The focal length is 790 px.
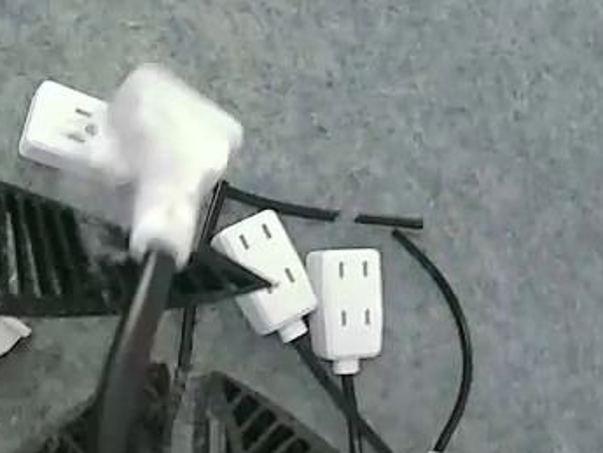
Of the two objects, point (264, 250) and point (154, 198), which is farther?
point (264, 250)

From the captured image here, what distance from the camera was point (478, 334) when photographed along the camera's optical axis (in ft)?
1.309

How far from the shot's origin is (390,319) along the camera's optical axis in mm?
381

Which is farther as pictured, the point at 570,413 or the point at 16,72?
the point at 570,413

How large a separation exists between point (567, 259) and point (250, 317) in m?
0.185

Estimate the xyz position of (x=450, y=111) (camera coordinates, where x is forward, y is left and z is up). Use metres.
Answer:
(0.424, -0.077, 0.060)

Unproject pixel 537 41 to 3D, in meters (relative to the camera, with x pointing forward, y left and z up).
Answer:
(0.459, -0.131, 0.103)

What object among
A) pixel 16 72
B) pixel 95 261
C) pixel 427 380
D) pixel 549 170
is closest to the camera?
pixel 95 261

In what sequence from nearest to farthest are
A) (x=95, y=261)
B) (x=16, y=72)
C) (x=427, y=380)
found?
(x=95, y=261), (x=16, y=72), (x=427, y=380)

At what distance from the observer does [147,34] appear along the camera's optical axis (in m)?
0.366

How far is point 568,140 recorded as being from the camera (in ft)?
1.481

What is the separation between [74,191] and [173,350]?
8.1 cm

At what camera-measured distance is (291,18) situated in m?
0.399

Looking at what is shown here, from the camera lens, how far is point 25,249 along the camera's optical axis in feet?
0.393

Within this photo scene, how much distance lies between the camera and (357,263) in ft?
1.173

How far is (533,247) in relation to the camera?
0.425 metres

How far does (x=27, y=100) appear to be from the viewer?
0.336 m

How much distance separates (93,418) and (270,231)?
0.244 metres

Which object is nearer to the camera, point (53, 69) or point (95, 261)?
point (95, 261)

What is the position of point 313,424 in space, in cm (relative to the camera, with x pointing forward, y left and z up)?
(35.3, -0.6, -8.9)

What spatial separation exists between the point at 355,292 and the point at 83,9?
17.7 cm

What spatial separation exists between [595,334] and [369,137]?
6.32 inches

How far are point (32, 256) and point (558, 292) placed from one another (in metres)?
0.353
